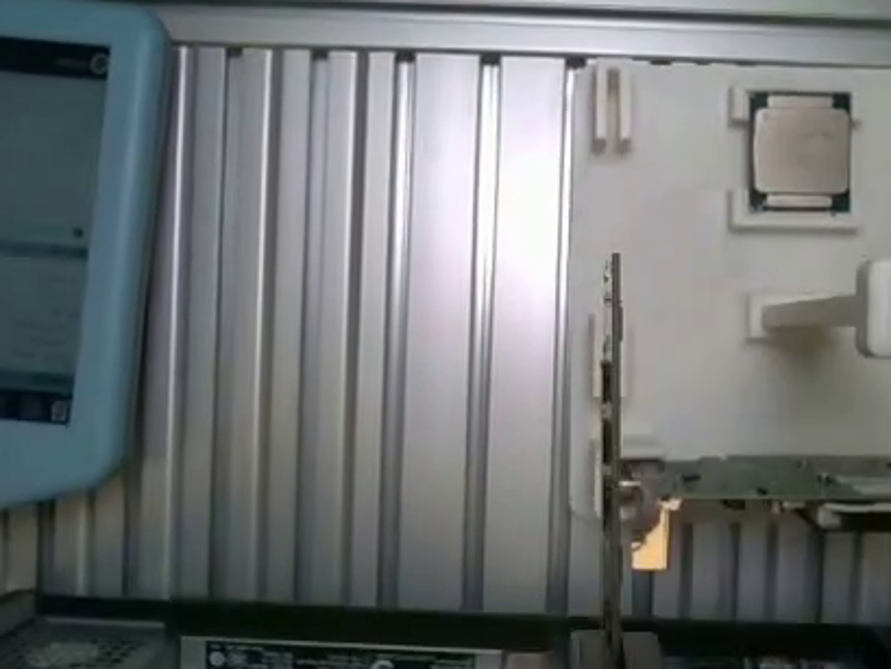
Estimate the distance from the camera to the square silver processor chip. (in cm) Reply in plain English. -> It's roughly 37.4 cm from the lens.
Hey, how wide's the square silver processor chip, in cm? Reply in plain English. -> 4.2 cm, roughly.
